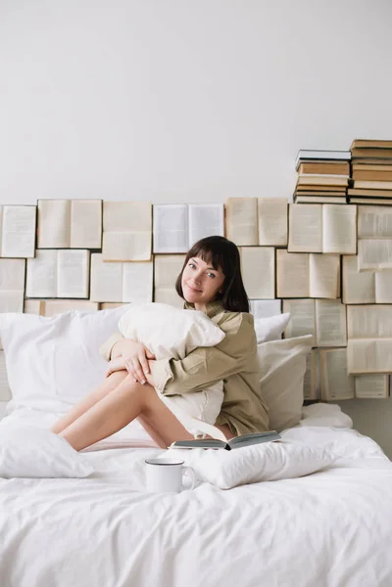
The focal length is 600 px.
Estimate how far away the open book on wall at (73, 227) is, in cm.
243.2
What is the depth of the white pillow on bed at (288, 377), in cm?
212.9
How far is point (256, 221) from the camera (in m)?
2.428
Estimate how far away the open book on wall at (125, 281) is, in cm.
241.8
